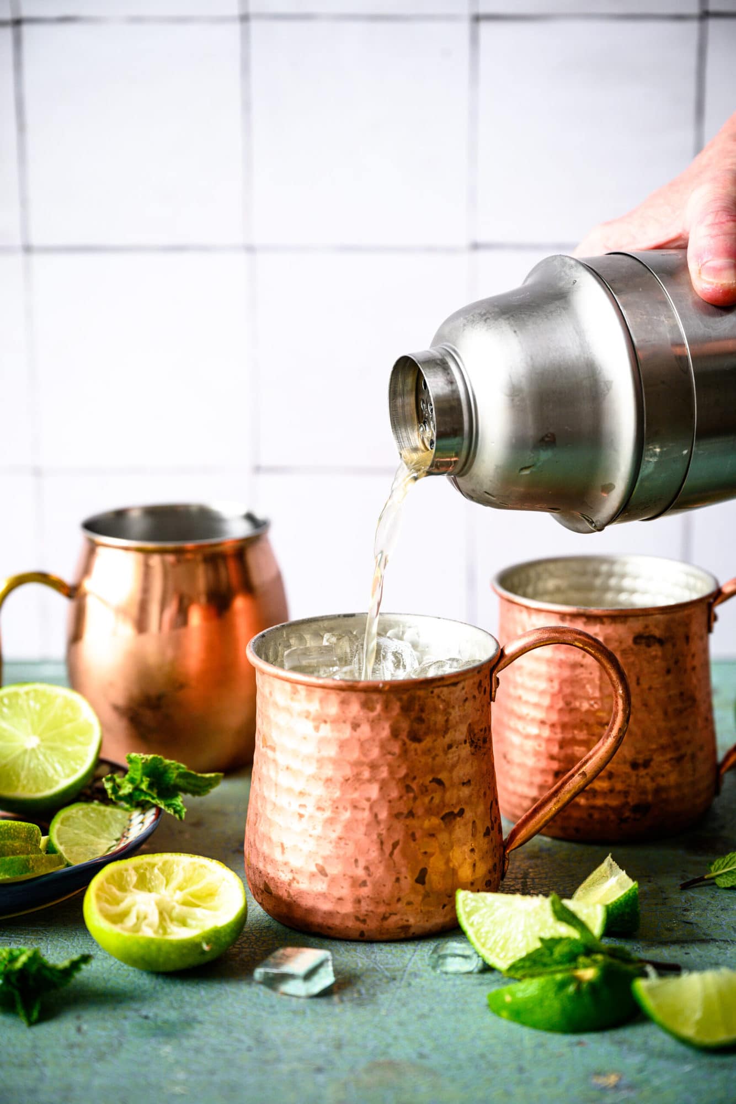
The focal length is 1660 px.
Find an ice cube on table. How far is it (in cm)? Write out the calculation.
Location: (296, 971)
Edges: (252, 972), (333, 971)
Apparent size = sqrt((333 - 252)^2 + (972 - 971)^2) = 81 px
Actual size ≈ 2.7 cm
Depth = focal length * actual size / apparent size = 1660 * 2.7 / 81 = 55.3 cm
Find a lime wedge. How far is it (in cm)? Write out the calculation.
Location: (164, 909)
Edges: (84, 912), (245, 908)
Apparent size = sqrt((245 - 84)^2 + (912 - 908)^2) = 161 px
Actual size ≈ 5.4 cm
Depth = focal length * actual size / apparent size = 1660 * 5.4 / 161 = 55.7 cm
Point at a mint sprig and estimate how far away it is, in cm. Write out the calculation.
Location: (576, 950)
Edges: (507, 966), (677, 966)
Apparent size = 677 - 507 = 170 px
Actual size ≈ 5.5 cm
Depth = focal length * actual size / apparent size = 1660 * 5.5 / 170 = 53.7 cm
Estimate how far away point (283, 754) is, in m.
0.58
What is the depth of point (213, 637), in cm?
71.5
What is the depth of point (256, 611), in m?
0.73
